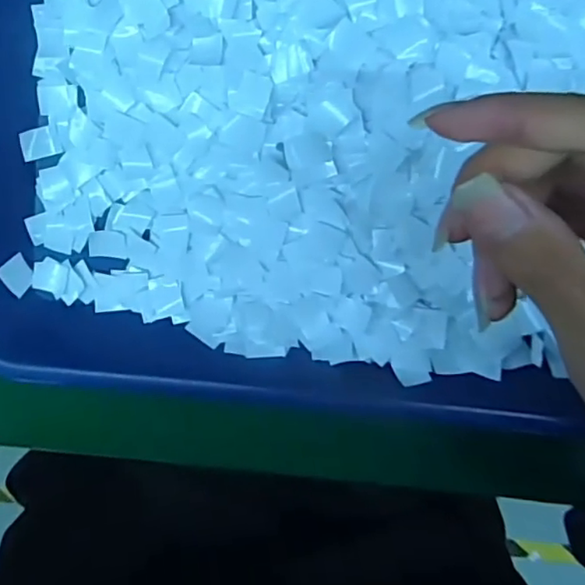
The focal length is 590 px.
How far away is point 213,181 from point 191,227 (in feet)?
0.08

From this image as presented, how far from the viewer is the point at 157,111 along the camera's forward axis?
26.9 centimetres

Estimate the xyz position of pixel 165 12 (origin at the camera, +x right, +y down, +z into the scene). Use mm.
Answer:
(-60, -132, 254)

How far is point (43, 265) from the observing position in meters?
0.30

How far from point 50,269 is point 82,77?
101mm

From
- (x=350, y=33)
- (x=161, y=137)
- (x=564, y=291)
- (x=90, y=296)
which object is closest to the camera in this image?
(x=564, y=291)

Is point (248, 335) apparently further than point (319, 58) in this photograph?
Yes

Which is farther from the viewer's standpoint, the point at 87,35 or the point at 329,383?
the point at 329,383

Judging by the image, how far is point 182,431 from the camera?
329mm

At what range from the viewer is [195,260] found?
0.943 feet

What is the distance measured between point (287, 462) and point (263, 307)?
0.09 meters

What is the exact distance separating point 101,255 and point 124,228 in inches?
0.77

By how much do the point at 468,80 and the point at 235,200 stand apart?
11.7 centimetres

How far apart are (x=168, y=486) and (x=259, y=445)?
3.11 inches

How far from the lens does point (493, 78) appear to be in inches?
9.98

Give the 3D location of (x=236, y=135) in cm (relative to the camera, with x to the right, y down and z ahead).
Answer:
(-2.6, -7.4, 26.5)

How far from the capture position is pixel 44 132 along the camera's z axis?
10.89 inches

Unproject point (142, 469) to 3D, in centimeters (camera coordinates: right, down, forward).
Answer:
(-9.2, 10.2, 37.3)

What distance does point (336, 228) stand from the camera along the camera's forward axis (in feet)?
0.90

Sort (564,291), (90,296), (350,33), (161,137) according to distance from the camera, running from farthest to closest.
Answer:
(90,296) > (161,137) > (350,33) > (564,291)

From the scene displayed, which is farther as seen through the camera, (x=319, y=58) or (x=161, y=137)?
(x=161, y=137)

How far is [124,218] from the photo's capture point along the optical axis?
0.29m

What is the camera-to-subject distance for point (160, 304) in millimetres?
296
